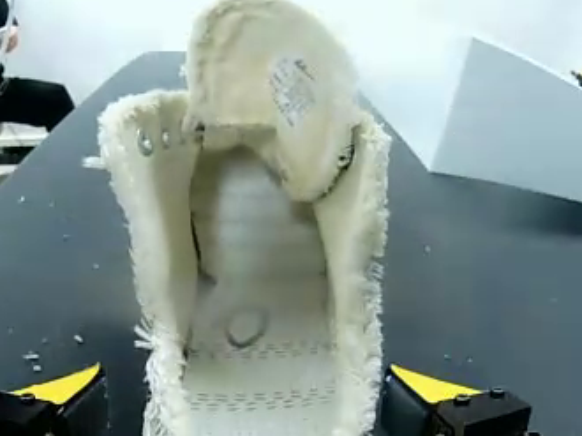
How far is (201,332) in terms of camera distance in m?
0.153

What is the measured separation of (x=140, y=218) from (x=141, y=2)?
1486 mm

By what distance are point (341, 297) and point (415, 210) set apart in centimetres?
19.3

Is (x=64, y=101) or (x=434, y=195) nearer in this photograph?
(x=434, y=195)

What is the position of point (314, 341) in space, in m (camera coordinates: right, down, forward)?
(0.011, 0.054, 0.158)

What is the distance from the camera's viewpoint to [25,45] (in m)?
1.182

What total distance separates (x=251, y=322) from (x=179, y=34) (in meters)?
1.463

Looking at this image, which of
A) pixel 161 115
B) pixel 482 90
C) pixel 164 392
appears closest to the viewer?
pixel 164 392

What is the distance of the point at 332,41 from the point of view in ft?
0.441

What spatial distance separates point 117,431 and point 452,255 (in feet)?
0.765

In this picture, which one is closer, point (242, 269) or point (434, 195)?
point (242, 269)

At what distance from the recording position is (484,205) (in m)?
0.321

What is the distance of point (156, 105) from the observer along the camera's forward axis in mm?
131

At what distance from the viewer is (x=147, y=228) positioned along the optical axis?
10.8 centimetres

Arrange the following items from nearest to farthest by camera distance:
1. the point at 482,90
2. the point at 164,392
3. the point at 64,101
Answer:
the point at 164,392 < the point at 482,90 < the point at 64,101

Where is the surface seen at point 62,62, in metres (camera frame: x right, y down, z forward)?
(-0.955, -0.695, 1.287)

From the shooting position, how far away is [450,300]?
21.2 cm

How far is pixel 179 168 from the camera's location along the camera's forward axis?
15.8 cm

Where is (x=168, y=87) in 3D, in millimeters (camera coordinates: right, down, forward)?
(-153, -171, 442)

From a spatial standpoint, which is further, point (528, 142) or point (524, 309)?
point (528, 142)

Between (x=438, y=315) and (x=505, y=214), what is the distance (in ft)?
0.585

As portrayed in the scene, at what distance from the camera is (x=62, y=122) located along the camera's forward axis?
329 millimetres

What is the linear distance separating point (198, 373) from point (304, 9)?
0.150 meters
